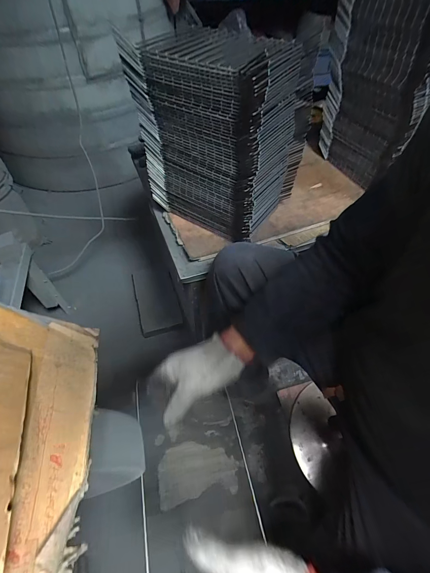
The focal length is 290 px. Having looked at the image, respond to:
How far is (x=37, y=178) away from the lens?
1.512 metres

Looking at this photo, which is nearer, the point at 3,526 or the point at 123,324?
the point at 3,526

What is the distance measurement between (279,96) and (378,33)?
1.333 ft

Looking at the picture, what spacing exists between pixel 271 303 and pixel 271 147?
339 millimetres

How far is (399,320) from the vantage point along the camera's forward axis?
34.3 centimetres

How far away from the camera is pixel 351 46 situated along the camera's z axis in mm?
750

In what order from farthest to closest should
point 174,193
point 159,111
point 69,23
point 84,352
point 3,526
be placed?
1. point 69,23
2. point 174,193
3. point 159,111
4. point 84,352
5. point 3,526

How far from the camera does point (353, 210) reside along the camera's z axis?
419mm

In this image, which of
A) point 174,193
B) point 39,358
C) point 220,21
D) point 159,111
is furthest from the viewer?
point 220,21

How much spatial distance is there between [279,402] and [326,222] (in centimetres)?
57.4

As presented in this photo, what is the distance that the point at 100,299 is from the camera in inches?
45.09

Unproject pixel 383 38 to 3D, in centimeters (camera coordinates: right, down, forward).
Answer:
(40.1, -59.0, 68.7)

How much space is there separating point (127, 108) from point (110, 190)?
0.412 metres

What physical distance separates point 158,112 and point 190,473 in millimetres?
909

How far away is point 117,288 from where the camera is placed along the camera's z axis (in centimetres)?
117.6

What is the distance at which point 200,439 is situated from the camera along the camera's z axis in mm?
869

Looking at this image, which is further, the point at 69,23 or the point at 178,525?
the point at 69,23

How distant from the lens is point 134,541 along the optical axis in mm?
705

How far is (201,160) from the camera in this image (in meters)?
0.600

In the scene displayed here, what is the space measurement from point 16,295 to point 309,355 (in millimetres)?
794

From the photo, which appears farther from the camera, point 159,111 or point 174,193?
point 174,193

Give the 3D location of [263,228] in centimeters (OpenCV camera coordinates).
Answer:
(12.3, -14.6, 72.8)

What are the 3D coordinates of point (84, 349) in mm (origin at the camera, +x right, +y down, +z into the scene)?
(-122, 59, 271)
